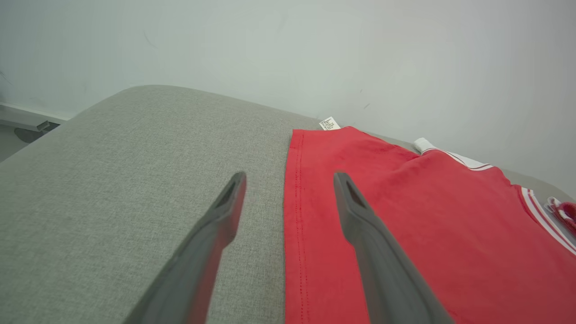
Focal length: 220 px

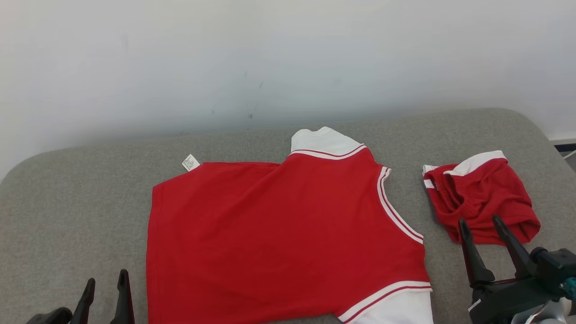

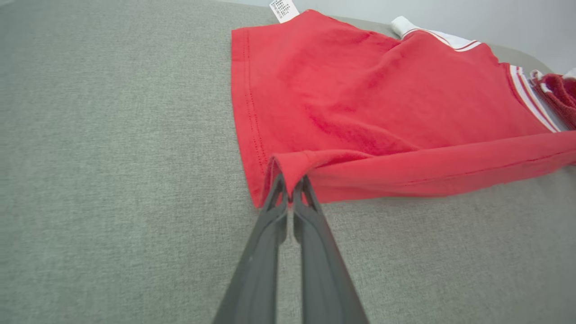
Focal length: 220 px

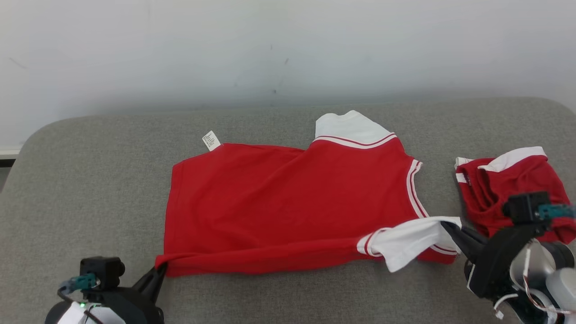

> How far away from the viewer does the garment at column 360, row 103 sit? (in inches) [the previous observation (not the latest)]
7.9
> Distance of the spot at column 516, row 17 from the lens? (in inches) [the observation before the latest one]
22.7
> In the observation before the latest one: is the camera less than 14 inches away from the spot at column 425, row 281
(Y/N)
Y.
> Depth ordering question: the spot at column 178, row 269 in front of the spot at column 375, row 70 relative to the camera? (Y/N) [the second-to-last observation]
Y.
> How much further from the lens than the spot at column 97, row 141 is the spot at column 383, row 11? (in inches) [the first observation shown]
8.8
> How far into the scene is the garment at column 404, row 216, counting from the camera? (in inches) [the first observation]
9.5
